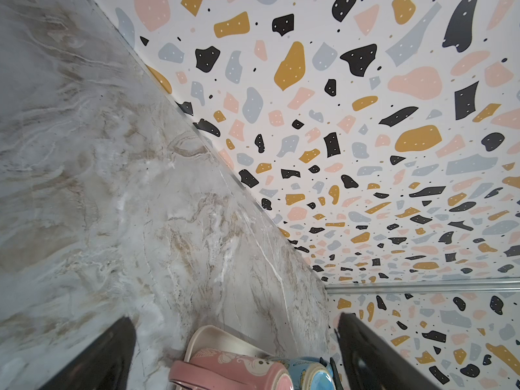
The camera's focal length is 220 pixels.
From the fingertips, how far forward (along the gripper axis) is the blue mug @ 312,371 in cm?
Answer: 13.1
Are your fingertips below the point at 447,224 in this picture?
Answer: yes
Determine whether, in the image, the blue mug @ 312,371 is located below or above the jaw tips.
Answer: below
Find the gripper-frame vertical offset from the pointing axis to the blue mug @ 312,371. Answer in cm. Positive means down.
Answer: 27.6
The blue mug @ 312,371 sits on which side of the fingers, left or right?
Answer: right
